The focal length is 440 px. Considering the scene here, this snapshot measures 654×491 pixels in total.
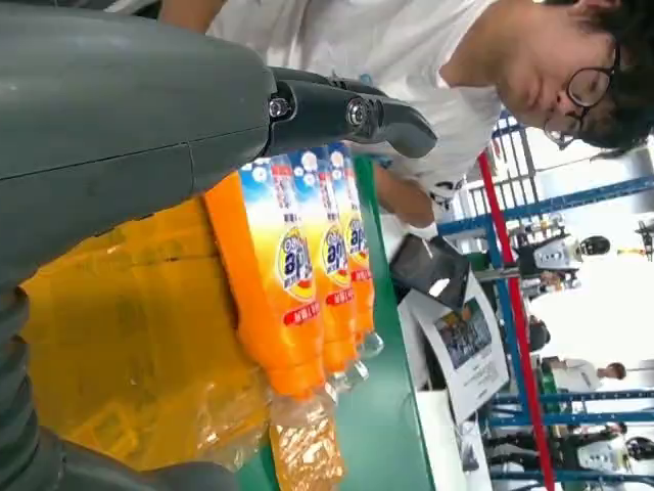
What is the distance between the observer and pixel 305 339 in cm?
37.2

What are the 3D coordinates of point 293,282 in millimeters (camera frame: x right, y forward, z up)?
(-28, 367, -31)

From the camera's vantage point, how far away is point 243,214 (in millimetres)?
336

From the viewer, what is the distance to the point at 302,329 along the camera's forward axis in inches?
14.54

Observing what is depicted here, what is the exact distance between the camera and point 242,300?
351mm

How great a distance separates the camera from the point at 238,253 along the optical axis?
1.131 feet

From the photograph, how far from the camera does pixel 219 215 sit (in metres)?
0.34

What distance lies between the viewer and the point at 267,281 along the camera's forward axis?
34.4 centimetres

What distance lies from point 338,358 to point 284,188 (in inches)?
7.02

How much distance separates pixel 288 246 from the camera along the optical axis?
367 mm

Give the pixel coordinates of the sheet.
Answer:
(131,358)

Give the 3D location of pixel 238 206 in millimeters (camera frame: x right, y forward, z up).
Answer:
(-68, 336, 30)
